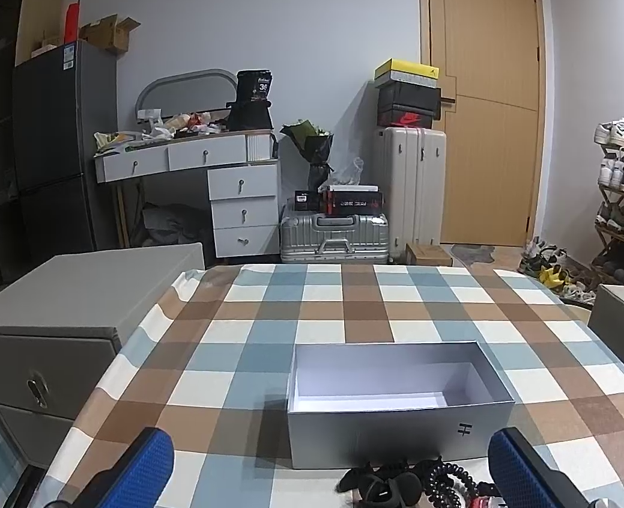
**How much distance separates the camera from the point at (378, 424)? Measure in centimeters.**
Its depth is about 24.9 centimetres.

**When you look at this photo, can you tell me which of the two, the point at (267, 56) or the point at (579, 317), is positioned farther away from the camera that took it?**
The point at (267, 56), by depth.

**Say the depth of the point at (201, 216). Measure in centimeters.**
That's 207.5 centimetres.

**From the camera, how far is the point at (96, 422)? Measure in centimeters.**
30.6 centimetres from the camera.

